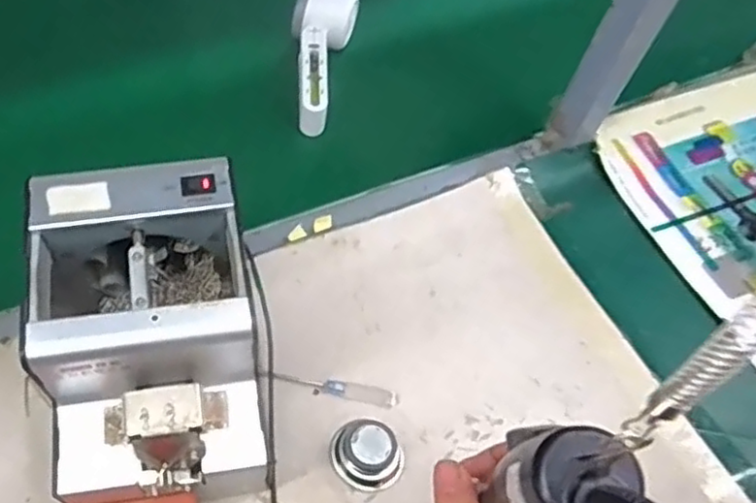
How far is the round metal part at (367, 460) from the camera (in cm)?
46.5
